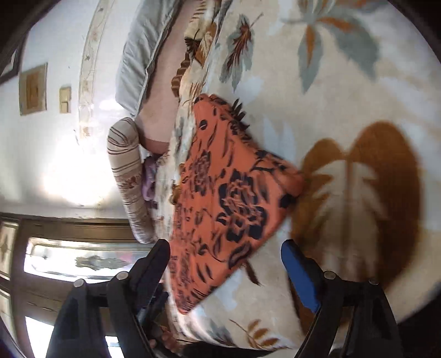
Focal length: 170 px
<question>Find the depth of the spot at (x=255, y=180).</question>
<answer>~13.5 cm.</answer>
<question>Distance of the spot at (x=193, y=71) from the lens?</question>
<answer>~41.2 cm.</answer>
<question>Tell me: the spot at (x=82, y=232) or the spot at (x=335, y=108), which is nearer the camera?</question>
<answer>The spot at (x=335, y=108).</answer>
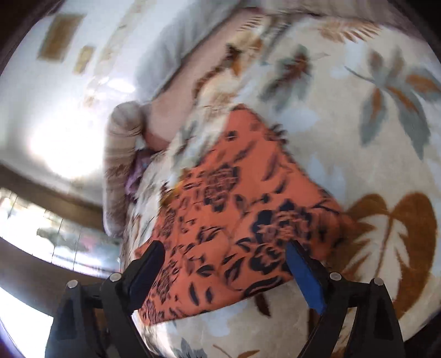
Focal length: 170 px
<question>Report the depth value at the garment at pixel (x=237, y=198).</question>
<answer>~20.0 cm.</answer>
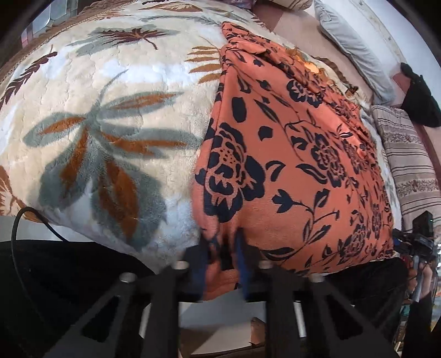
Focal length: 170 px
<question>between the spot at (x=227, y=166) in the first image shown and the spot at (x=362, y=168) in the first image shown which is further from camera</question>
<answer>The spot at (x=227, y=166) in the first image shown.</answer>
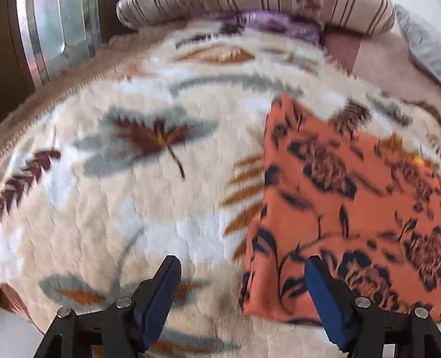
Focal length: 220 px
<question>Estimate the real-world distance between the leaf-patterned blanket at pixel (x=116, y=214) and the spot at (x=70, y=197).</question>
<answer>~5.8 cm.</answer>
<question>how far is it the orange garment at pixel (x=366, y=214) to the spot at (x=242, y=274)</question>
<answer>~13.0 cm.</answer>
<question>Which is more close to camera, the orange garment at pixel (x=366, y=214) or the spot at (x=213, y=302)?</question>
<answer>The spot at (x=213, y=302).</answer>
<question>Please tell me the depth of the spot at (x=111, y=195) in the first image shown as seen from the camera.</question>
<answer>~119.7 cm.</answer>
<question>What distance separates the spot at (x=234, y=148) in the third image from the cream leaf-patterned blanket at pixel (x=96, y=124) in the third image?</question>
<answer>~10.5 cm.</answer>
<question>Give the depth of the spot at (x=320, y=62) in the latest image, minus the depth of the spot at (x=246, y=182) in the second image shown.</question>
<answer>27.0 cm.</answer>
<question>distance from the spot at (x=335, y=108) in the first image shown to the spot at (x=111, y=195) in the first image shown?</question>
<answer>~151.0 cm.</answer>
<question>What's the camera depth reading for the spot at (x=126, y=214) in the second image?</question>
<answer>~86.1 cm.</answer>
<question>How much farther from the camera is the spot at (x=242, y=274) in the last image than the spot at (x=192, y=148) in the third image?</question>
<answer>3.1 cm.</answer>
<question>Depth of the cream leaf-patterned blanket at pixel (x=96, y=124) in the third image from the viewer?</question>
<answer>~9.3 cm.</answer>
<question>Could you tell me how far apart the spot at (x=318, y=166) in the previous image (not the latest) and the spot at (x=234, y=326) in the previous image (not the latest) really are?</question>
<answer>~56.5 cm.</answer>
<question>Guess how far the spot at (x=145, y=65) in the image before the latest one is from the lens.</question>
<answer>~12.2 cm.</answer>
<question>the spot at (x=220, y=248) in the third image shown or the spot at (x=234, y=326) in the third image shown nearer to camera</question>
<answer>The spot at (x=220, y=248) in the third image shown.</answer>
